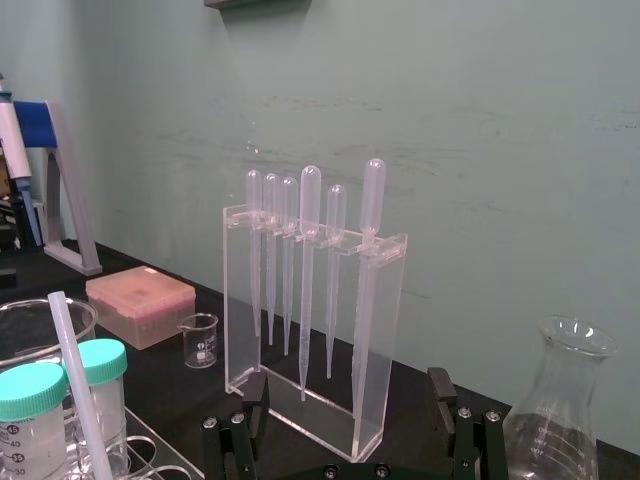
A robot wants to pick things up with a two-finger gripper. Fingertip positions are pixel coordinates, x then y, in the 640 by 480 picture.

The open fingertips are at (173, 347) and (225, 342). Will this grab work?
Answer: Yes

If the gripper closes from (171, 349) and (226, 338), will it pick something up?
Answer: Yes

